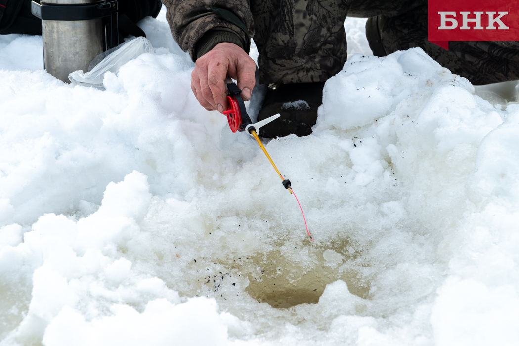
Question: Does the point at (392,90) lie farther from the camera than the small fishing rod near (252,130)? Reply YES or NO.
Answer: YES

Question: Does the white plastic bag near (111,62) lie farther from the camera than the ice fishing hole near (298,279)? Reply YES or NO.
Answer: YES

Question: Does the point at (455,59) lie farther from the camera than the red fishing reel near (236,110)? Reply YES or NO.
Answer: YES

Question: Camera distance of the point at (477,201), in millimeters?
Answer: 661 mm

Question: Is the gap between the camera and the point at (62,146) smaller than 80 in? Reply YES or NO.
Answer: YES

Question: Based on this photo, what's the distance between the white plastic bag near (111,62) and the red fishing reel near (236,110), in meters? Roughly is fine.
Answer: 0.37 m

